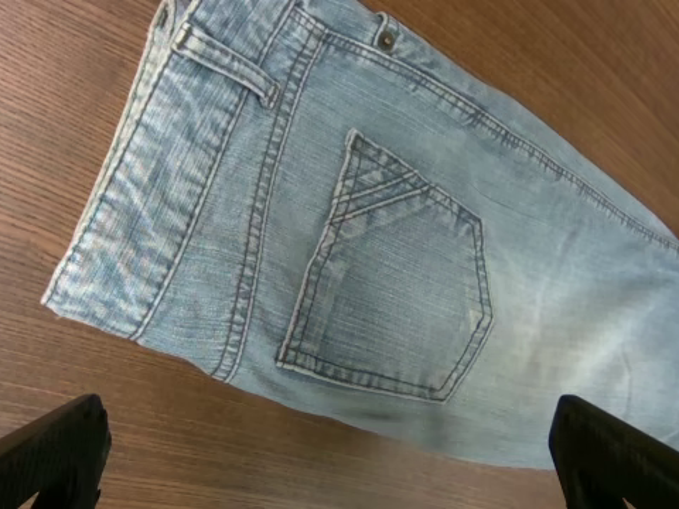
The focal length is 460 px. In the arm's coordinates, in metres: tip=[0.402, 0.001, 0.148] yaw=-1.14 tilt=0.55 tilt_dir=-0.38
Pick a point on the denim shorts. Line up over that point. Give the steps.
Denim shorts: at (355, 239)
Where the gripper would land: (220, 309)
Error right in the picture ≈ 0.076 m
Error up in the picture ≈ 0.030 m
Picture right, in the arm's axes = (cos(yaw), sin(yaw)) = (cos(-1.14), sin(-1.14)) = (0.418, -0.909)
Picture up, in the arm's axes = (-sin(yaw), cos(yaw)) = (0.909, 0.418)
Move = error right · picture right + error up · picture up = 0.076 · (0.418, -0.909) + 0.030 · (0.909, 0.418) = (0.059, -0.057) m
Goal = tip + move = (0.402, 0.001) + (0.059, -0.057) = (0.461, -0.056) m
Length of the move = √(0.059² + (-0.057)²) = 0.082 m
Lined up to begin with (within 0.02 m)? 0.082 ≥ 0.02, so no
